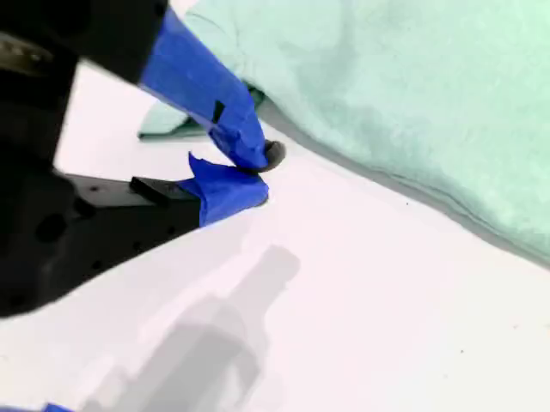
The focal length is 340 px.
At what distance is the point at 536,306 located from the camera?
11.9cm

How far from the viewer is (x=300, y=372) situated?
0.14m

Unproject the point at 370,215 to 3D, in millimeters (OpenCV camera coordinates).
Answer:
(44, 2, 158)

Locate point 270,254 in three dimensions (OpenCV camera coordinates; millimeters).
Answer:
(-4, 21, 166)

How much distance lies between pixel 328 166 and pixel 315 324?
81 millimetres

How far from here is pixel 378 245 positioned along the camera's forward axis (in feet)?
0.49

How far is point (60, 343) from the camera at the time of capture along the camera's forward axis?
0.600 feet

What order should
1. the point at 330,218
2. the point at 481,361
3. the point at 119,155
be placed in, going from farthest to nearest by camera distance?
the point at 119,155
the point at 330,218
the point at 481,361

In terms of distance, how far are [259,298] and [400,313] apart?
0.06 meters

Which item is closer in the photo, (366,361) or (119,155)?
(366,361)

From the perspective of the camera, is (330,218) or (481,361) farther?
(330,218)

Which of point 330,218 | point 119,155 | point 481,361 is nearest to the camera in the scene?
point 481,361

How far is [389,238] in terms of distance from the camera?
0.15m

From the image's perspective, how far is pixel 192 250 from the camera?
182 mm

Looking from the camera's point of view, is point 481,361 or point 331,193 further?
point 331,193

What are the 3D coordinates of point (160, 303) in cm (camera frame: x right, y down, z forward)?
(-6.0, 4.8, 17.4)

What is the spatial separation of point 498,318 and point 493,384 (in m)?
0.02

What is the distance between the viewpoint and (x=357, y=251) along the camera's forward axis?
0.15 meters

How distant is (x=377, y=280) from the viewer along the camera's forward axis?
14.3cm

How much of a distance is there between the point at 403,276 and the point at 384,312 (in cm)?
1.7

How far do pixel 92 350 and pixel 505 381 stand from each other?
0.603ft

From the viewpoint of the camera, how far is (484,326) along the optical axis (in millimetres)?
122

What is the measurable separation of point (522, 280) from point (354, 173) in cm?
8.4
